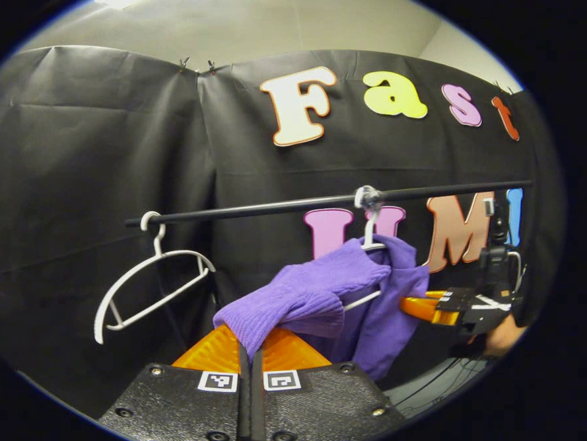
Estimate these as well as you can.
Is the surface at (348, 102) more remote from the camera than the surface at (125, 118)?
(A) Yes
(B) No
A
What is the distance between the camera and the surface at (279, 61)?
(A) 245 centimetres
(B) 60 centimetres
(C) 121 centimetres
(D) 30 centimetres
B
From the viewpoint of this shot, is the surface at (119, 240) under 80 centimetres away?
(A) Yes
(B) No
A
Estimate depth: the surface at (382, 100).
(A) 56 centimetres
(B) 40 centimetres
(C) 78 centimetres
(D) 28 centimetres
A
